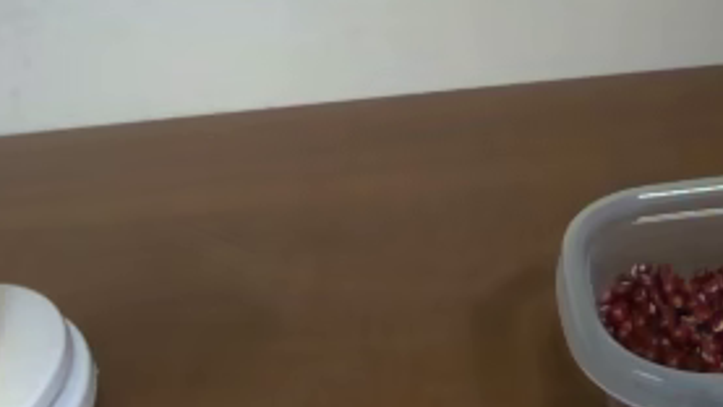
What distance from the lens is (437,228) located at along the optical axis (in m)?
0.46

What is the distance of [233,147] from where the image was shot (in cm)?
59.3

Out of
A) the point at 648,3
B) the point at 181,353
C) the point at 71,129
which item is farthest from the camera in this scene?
the point at 71,129

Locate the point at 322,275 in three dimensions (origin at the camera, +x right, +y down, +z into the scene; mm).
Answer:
(-19, 37, 441)

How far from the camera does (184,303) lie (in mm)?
441

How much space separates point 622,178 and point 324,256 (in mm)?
175

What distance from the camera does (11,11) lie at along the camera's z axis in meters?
0.63

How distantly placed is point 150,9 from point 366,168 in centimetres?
20.9

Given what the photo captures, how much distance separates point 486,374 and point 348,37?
0.32 metres

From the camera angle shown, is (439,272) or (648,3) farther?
(648,3)

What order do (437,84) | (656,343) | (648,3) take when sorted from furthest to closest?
(437,84) > (648,3) > (656,343)

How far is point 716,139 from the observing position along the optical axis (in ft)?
1.63

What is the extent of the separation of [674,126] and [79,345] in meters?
0.37

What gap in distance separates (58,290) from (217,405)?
5.87 inches

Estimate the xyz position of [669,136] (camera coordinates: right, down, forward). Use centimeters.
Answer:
(19.0, -4.1, 51.0)

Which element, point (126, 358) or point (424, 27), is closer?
point (126, 358)

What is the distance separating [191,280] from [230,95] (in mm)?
223

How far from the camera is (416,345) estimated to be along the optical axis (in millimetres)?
381

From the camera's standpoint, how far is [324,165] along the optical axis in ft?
1.80

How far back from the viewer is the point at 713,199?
317 mm

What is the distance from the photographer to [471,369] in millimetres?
361

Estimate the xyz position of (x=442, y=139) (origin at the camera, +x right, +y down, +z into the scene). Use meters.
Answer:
(0.054, -0.042, 0.556)
